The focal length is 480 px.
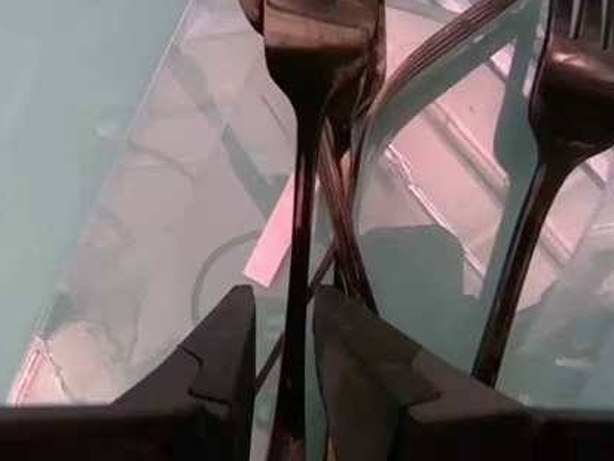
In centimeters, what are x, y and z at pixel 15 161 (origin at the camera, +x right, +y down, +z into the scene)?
(-11.1, -2.6, 16.9)

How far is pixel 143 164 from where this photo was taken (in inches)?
6.18

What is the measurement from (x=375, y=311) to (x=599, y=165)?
0.066 meters

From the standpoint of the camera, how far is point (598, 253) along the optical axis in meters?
0.128

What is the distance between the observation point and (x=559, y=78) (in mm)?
112

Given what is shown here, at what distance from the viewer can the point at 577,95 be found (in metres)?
0.113

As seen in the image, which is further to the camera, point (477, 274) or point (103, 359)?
point (103, 359)

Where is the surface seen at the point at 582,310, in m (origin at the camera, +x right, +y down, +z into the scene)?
(0.066, 0.019, 0.127)

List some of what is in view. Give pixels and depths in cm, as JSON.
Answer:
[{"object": "dark fork", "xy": [311, 36], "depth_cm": 11.0}]

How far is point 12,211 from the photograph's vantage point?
0.168 metres

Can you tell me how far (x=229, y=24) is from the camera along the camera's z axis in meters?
0.154

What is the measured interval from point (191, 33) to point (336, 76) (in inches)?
2.76

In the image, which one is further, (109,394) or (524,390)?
(109,394)

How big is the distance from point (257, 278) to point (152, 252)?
3.7cm

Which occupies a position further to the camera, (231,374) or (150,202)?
(150,202)

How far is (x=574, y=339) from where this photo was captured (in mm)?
127

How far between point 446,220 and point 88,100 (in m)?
0.127

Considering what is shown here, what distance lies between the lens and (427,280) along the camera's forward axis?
0.136 meters
